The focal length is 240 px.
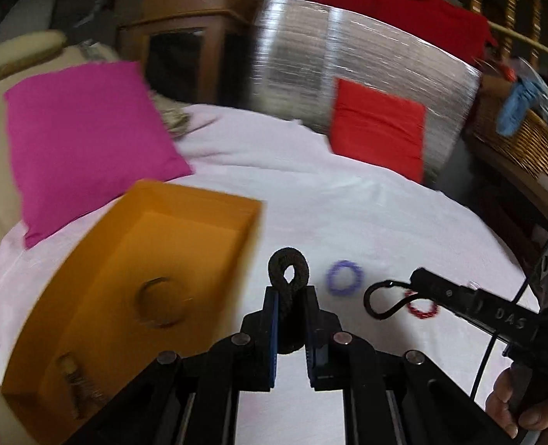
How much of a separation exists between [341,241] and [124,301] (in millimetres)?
328

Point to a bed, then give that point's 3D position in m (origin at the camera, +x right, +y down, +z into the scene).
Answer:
(325, 206), at (0.099, -0.031, 0.454)

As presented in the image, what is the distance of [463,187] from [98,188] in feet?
4.790

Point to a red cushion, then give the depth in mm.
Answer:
(378, 136), 786 mm

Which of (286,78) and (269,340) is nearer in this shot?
(269,340)

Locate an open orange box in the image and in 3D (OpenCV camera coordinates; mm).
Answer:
(193, 213), at (-119, -13, 342)

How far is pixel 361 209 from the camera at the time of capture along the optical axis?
1.542 feet

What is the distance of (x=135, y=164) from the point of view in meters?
0.391

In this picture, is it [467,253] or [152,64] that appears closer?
[467,253]

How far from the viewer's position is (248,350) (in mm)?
69

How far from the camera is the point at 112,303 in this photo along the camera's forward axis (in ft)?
0.728

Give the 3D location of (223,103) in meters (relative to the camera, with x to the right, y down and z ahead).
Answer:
(-0.218, -0.500, 0.898)

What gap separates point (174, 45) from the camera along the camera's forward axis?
2.231 feet

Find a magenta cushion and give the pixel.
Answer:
(85, 141)

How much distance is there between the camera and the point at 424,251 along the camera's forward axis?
0.391 meters

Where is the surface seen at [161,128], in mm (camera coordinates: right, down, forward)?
(-249, -208, 455)

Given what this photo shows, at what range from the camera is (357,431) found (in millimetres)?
36

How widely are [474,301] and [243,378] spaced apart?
0.149m

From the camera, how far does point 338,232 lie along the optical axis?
15.49 inches

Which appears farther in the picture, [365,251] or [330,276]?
[365,251]

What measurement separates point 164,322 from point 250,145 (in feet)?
1.589
